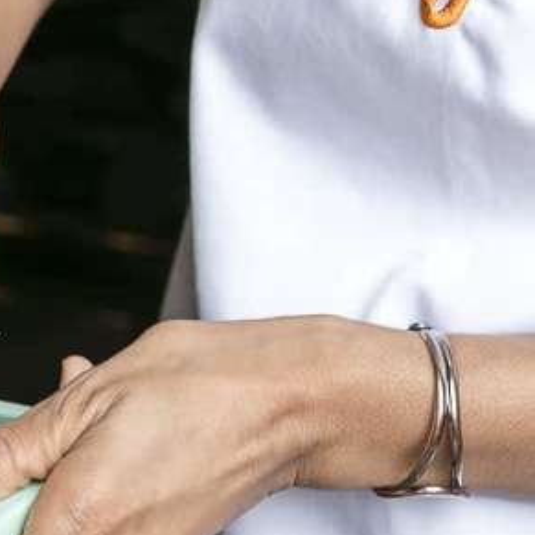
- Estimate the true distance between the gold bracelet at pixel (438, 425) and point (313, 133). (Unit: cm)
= 17.6
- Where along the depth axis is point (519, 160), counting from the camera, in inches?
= 51.4
